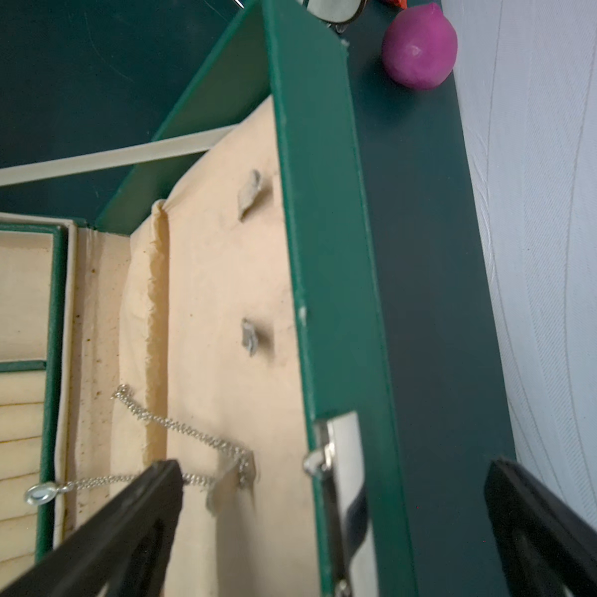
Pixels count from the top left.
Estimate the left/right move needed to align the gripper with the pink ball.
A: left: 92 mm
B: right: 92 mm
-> B
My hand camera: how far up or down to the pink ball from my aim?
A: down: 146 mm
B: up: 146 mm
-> B
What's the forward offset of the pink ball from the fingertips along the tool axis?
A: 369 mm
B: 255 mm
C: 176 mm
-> A
